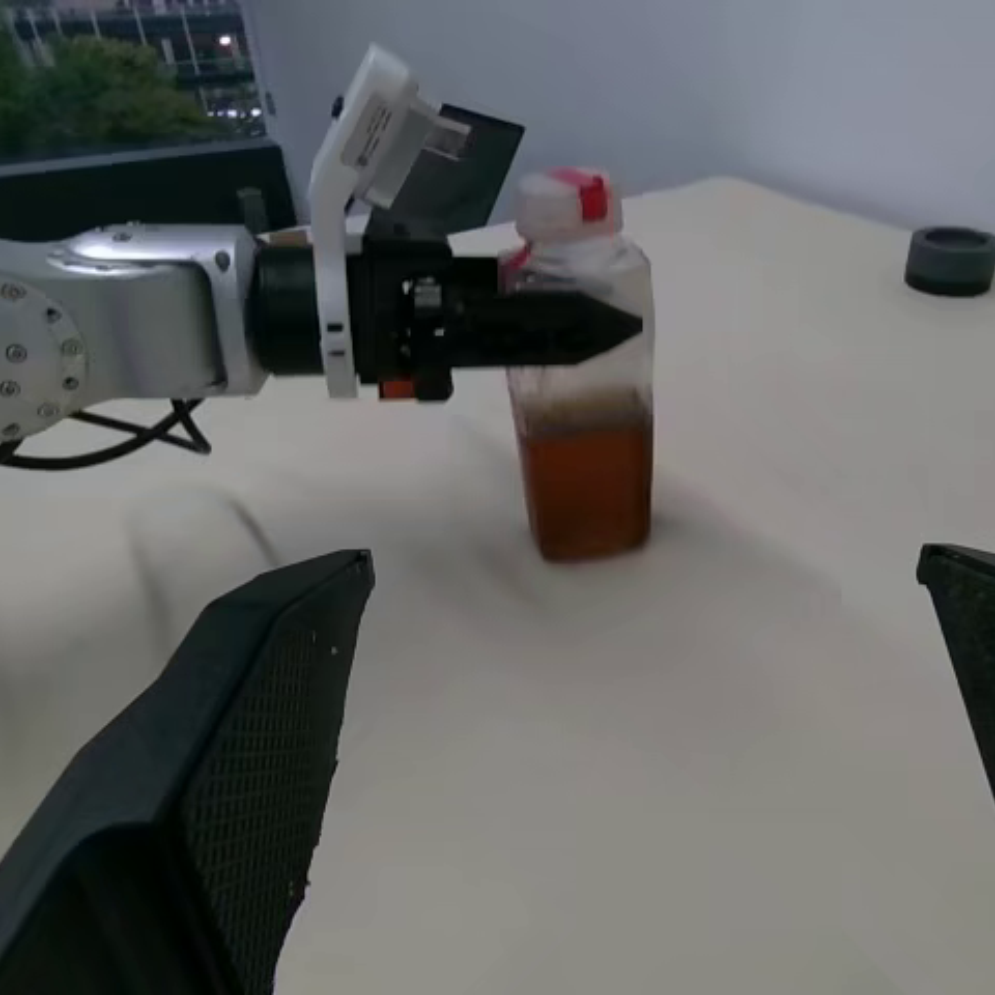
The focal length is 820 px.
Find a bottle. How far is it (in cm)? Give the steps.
Position in the image: (583, 415)
Endpoints: (574, 170), (588, 557)
Size in pixels = √((588 − 574)² + (557 − 170)²) = 387 px
Physical size ≈ 16.4 cm
Depth = focal length × physical size ÷ size in pixels = 820 × 16.4 ÷ 387 = 34.7 cm
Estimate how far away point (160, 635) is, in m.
0.338
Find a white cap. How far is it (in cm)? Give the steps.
Position in the image: (569, 206)
Endpoints: (519, 208), (620, 199)
Size in pixels = √((620 − 519)² + (208 − 199)²) = 101 px
Physical size ≈ 4.0 cm
Depth = focal length × physical size ÷ size in pixels = 820 × 4.0 ÷ 101 = 32.5 cm
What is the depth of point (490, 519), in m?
0.399
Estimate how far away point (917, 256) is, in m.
0.631
